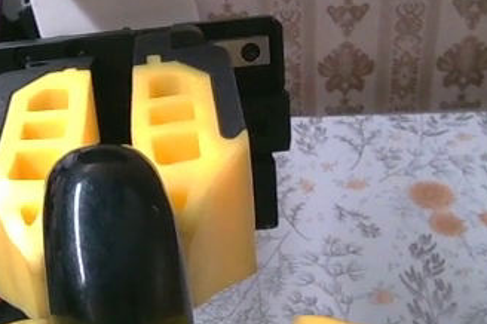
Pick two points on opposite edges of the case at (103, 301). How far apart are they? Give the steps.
Actual span ≈ 2.0 cm
Edges: (50, 310), (188, 289)
Apparent span = √((188 - 50)² + (310 - 289)²) = 140 px
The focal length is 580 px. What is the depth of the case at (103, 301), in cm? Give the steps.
Depth = focal length × actual span / apparent span = 580 × 2.0 / 140 = 8.3 cm
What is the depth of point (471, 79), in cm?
70.8
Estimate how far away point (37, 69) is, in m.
0.16
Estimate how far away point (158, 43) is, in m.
0.16
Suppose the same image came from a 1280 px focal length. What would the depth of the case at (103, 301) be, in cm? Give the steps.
Depth = focal length × actual span / apparent span = 1280 × 2.0 / 140 = 18.3 cm
